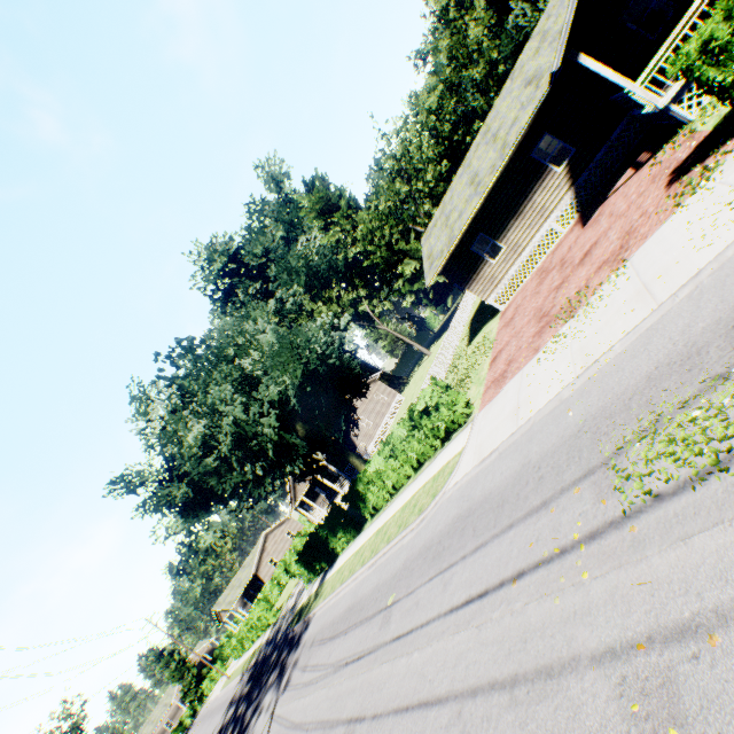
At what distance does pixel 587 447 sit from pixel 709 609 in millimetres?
3299

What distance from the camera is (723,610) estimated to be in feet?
11.0

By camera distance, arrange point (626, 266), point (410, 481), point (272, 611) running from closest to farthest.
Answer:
point (626, 266) < point (410, 481) < point (272, 611)

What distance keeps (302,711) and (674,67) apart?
20.8m

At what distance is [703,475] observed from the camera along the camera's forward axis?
4277mm

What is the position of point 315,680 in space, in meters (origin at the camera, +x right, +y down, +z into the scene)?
(-1.82, 11.17, 13.07)

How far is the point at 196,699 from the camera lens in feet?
194

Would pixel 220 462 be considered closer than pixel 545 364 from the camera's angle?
No

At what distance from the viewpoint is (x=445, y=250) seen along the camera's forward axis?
65.5 ft

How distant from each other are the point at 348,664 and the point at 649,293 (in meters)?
12.9

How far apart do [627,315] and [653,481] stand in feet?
14.3

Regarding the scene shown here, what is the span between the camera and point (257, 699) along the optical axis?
2083cm

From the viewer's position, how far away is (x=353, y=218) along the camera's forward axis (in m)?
44.5

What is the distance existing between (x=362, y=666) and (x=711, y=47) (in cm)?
1652

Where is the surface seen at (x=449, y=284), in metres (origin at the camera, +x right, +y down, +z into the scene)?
(10.16, -10.16, 45.47)

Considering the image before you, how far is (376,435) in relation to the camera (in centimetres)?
4125

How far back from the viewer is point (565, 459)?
22.8 ft

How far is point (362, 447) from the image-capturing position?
40.3 metres

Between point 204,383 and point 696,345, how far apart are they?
54.4 ft

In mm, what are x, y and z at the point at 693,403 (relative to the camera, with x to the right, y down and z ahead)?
(4449, 493, 5004)

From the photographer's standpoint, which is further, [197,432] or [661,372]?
[197,432]

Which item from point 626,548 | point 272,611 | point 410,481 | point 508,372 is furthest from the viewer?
point 272,611

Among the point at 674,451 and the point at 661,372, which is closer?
the point at 674,451
